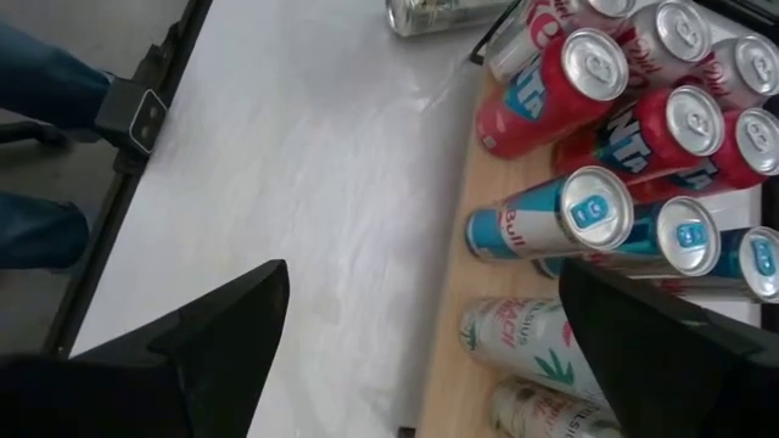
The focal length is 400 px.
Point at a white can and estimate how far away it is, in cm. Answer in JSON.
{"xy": [515, 329], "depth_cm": 26.2}
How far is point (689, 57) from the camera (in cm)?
29.2
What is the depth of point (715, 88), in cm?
31.4
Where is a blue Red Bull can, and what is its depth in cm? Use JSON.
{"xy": [564, 218], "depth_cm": 23.0}
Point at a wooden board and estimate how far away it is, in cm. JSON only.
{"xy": [460, 381], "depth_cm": 32.9}
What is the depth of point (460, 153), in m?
0.415
